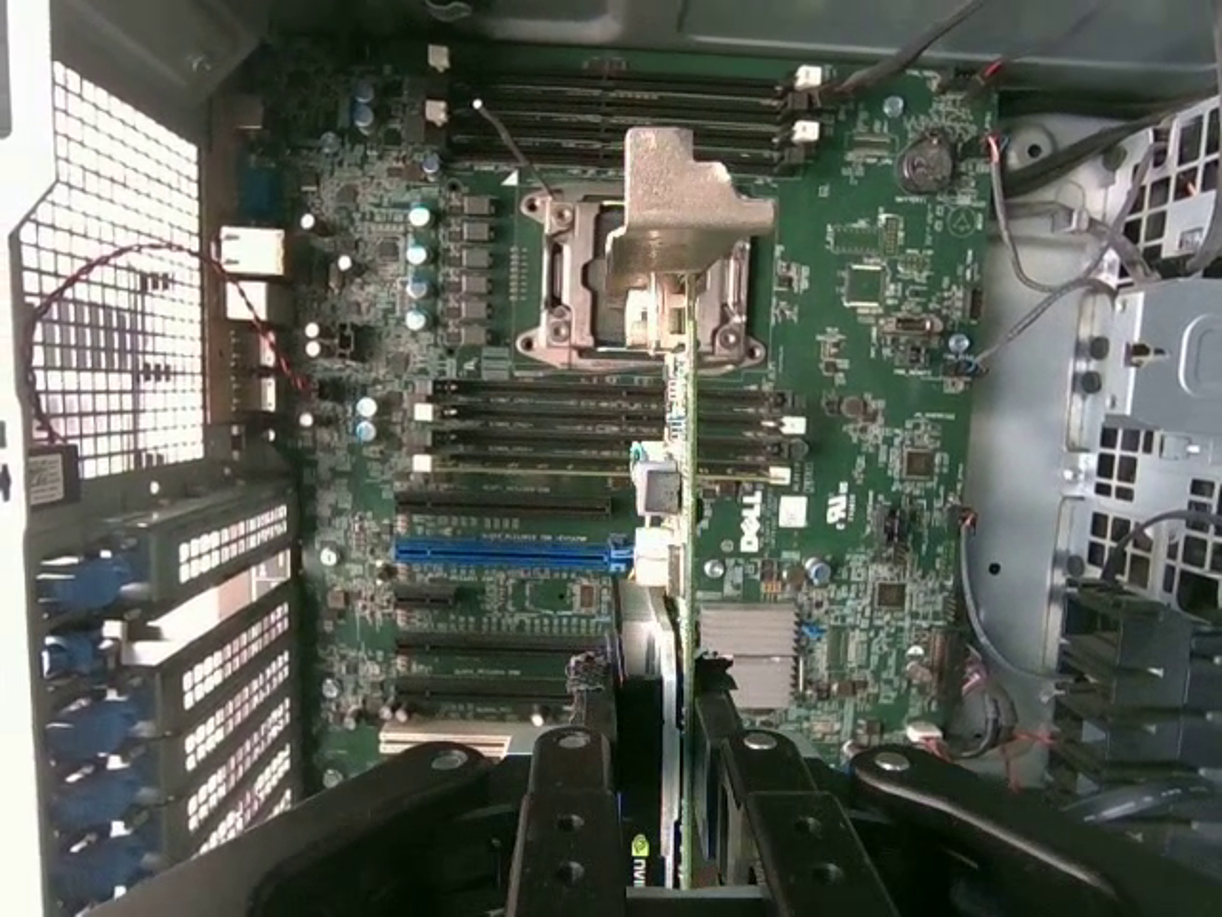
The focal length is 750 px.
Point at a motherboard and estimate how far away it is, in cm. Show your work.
Pixel: (482, 409)
Edge pixels: (294, 412), (966, 424)
Apparent size = sqrt((966 - 294)^2 + (424 - 412)^2) = 672 px
Actual size ≈ 28.3 cm
Distance from the camera = focal length * actual size / apparent size = 750 * 28.3 / 672 = 31.6 cm
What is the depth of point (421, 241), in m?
0.306
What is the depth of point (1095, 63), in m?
0.300
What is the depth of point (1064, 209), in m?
0.327
